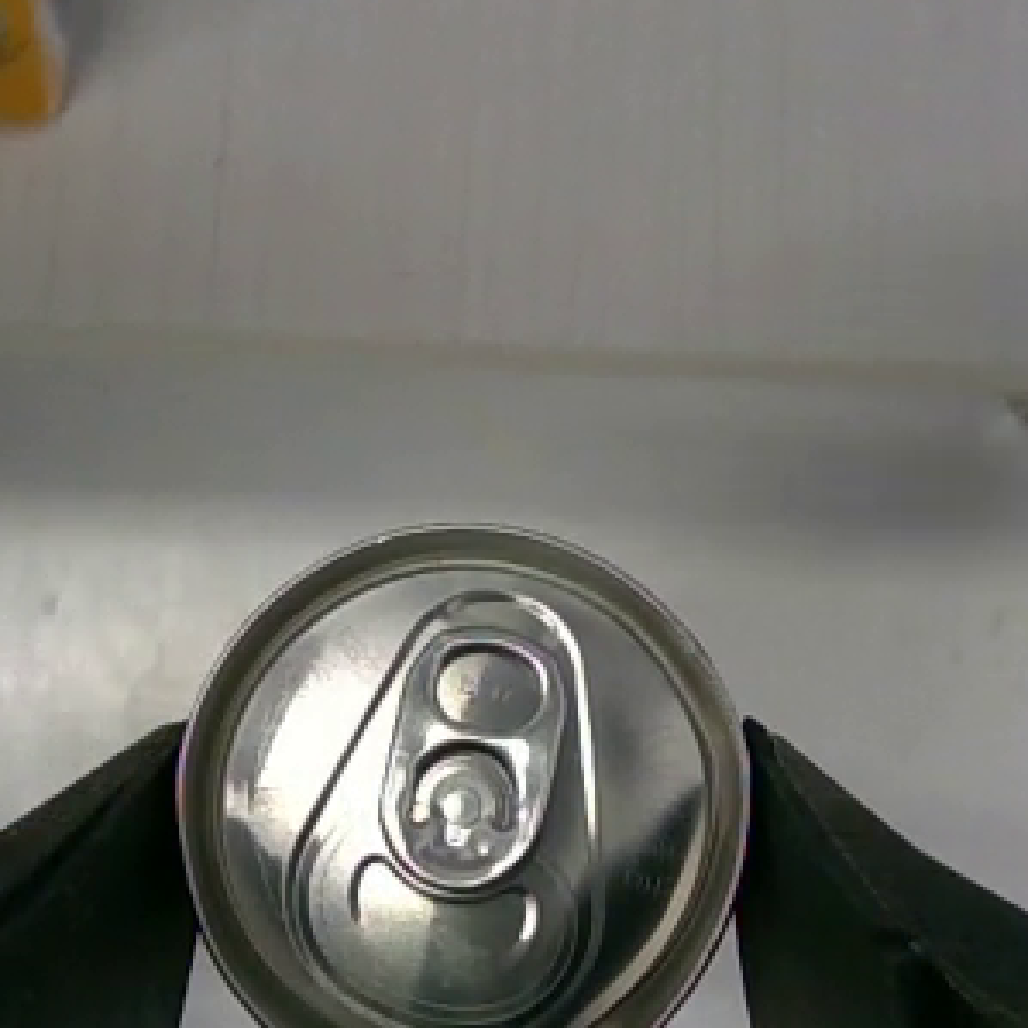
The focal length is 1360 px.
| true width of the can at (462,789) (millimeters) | 56 |
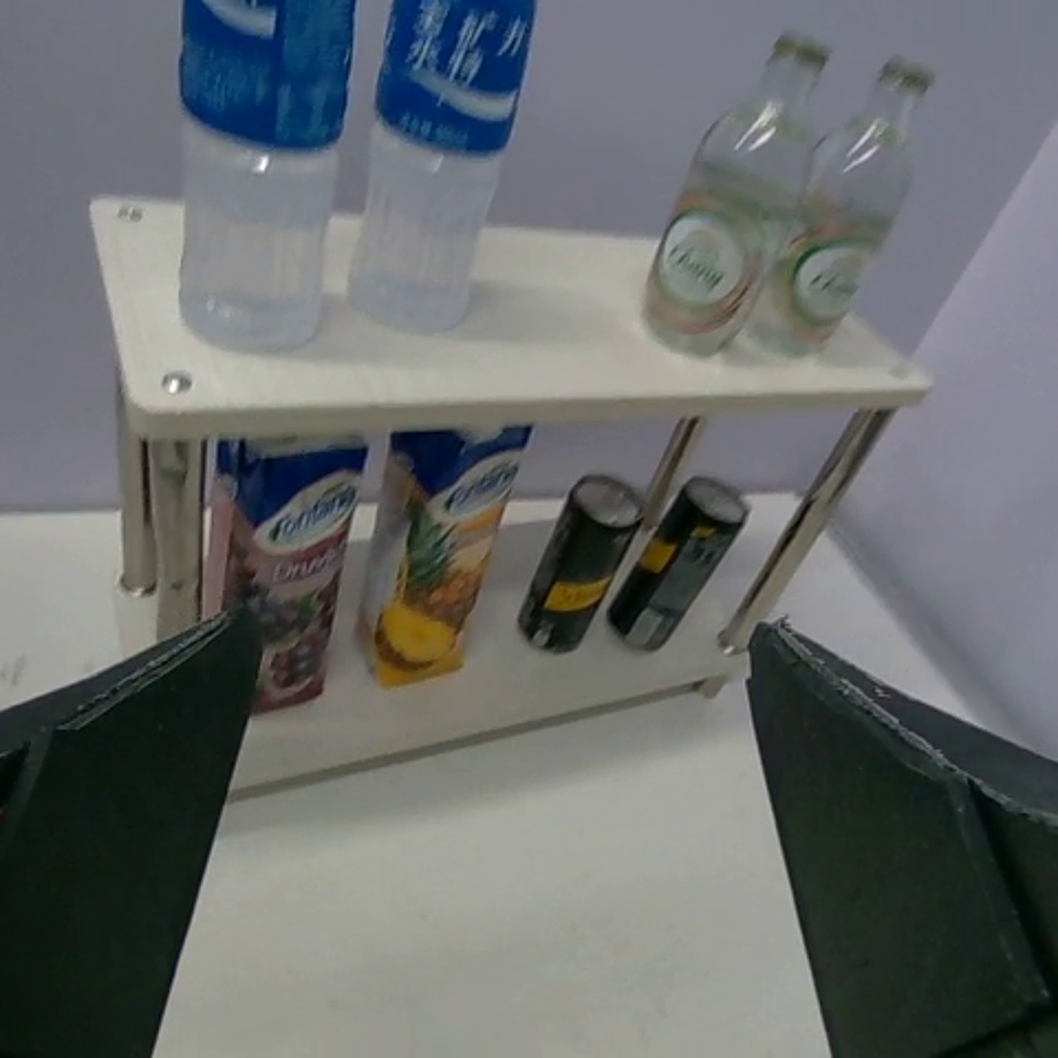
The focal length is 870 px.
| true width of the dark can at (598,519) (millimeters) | 55 |
